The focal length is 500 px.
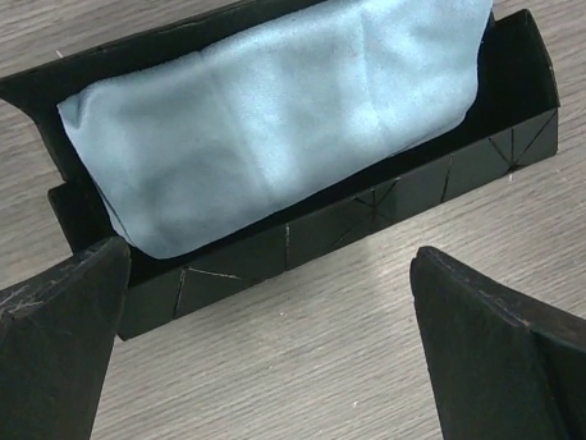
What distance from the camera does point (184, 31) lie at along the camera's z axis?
125 millimetres

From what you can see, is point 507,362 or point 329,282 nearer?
point 507,362

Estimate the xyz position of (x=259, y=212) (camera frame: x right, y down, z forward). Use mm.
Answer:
(-12, -3, 176)

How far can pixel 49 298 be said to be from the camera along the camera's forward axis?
0.317 feet

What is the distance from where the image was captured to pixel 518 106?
17.7 cm

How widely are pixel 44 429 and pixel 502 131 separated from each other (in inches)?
5.94

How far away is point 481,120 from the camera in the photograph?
0.19 meters

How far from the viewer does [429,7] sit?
15.1cm

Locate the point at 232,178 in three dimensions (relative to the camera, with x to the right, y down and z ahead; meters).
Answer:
(-0.021, -0.014, 0.169)

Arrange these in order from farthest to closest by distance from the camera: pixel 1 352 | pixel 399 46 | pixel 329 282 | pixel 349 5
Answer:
pixel 329 282, pixel 399 46, pixel 349 5, pixel 1 352

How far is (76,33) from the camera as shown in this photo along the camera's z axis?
0.526 ft

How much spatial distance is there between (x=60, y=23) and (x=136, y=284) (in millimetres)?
90

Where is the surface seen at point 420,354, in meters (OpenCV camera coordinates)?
(0.051, 0.055, 0.207)

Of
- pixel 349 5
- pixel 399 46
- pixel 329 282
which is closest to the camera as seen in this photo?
pixel 349 5

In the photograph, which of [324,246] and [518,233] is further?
[518,233]

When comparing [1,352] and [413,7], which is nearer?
[1,352]

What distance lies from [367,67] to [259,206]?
0.06 metres

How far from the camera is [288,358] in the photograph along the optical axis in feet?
0.64

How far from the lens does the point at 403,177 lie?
6.24 inches

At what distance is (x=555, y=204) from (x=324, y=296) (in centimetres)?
10.4

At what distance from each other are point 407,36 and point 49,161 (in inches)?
4.98

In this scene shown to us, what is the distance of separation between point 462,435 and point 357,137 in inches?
4.07

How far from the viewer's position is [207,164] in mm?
165
